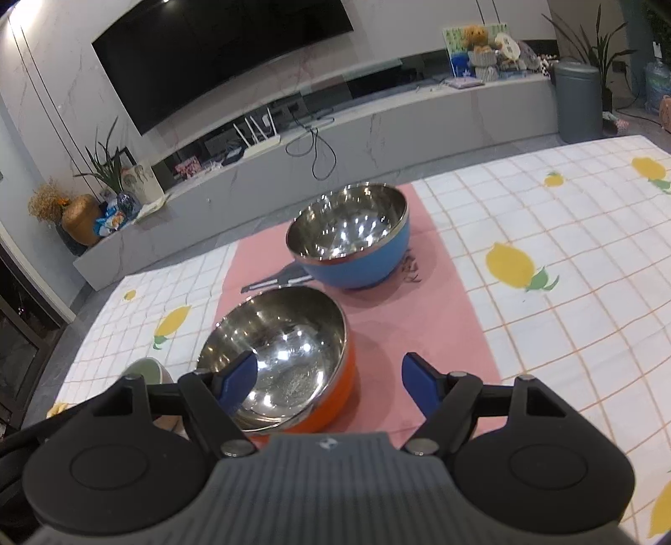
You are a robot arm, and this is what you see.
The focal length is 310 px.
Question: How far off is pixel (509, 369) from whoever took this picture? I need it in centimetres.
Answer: 20.1 centimetres.

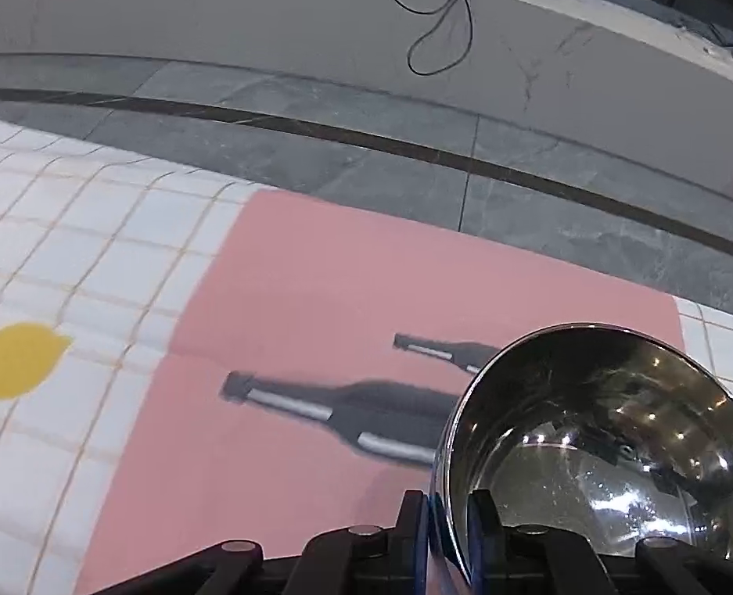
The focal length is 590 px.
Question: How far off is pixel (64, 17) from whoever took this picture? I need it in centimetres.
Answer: 124.6 centimetres.

